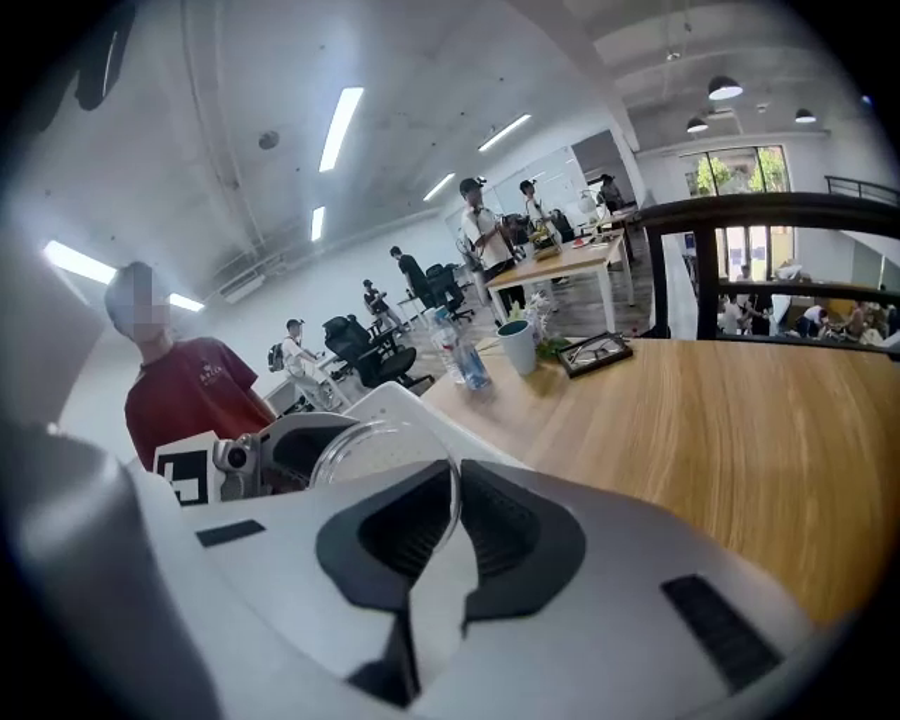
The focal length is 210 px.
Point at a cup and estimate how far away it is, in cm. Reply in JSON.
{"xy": [516, 338], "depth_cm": 45.8}
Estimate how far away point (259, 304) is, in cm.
365.1
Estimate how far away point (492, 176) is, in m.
4.06
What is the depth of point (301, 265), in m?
3.92
